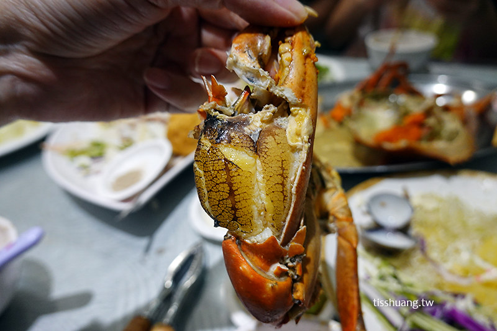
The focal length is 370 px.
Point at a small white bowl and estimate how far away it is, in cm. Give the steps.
Location: (134, 169)
Opposite edges: (99, 194), (170, 143)
Span in pixels = √((170 - 99)² + (194 - 143)²) = 87 px
True span ≈ 11.3 cm
Distance = focal length × true span / span in pixels = 370 × 11.3 / 87 = 48.1 cm
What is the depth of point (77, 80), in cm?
34.5
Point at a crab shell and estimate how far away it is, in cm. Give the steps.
Location: (266, 172)
Opposite edges: (263, 28), (266, 321)
Span in pixels = √((266 - 263)² + (321 - 28)²) = 293 px
True span ≈ 14.8 cm
Distance = focal length × true span / span in pixels = 370 × 14.8 / 293 = 18.7 cm
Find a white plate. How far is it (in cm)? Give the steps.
Location: (91, 179)
Opposite edges: (41, 154), (168, 182)
Span in pixels = √((168 - 41)² + (182 - 154)²) = 130 px
True span ≈ 16.9 cm
Distance = focal length × true span / span in pixels = 370 × 16.9 / 130 = 48.1 cm
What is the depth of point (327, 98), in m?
0.627
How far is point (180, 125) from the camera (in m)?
0.488
